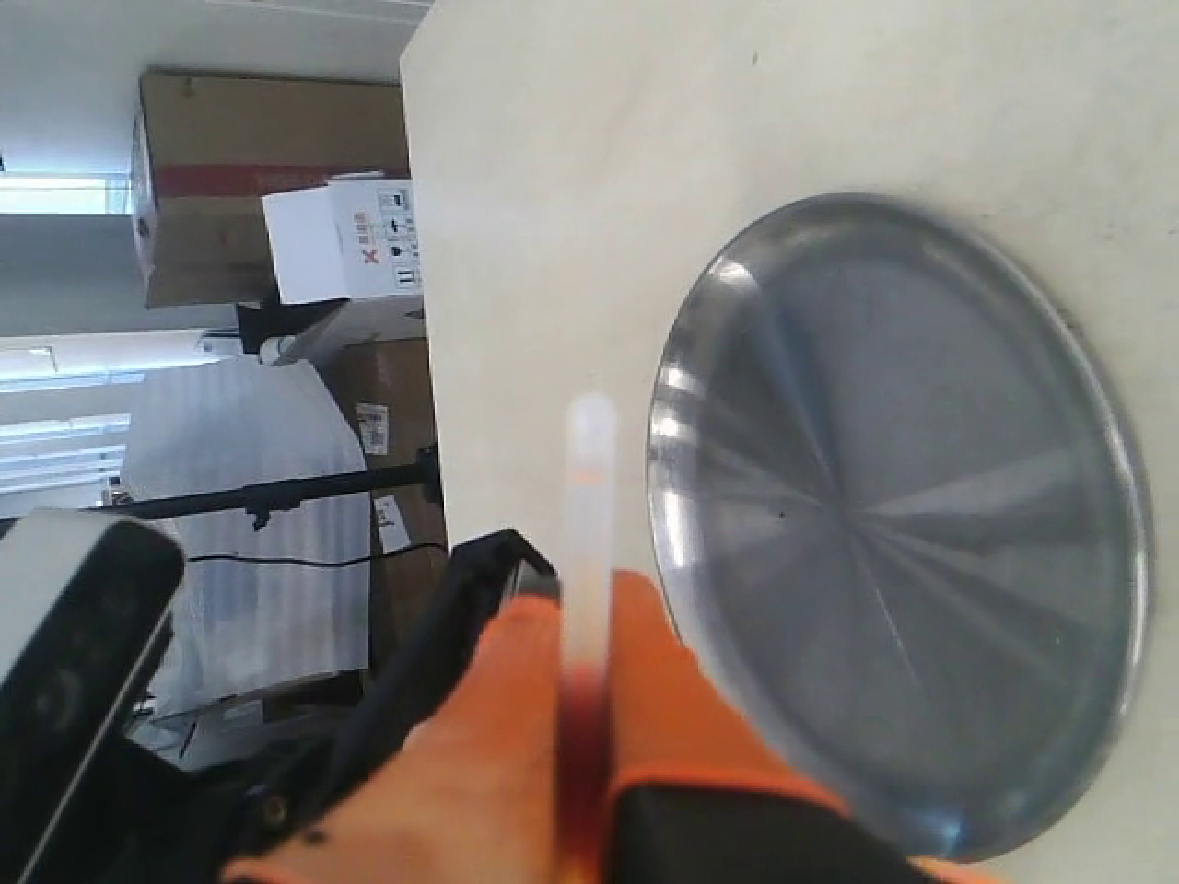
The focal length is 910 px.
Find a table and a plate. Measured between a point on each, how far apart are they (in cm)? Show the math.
Table: at (553, 203), depth ~ 60.1 cm
Plate: at (903, 535), depth ~ 35.4 cm
Gap across the image ~ 23.4 cm
Depth gap = 60.1 - 35.4 = 24.7 cm
Straight-line distance = sqrt(gap across the image**2 + depth gap**2) = sqrt(23.4**2 + 24.7**2) = 34.0 cm
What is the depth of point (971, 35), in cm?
31.1
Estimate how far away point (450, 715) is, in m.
0.082
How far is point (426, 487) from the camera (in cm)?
171.8
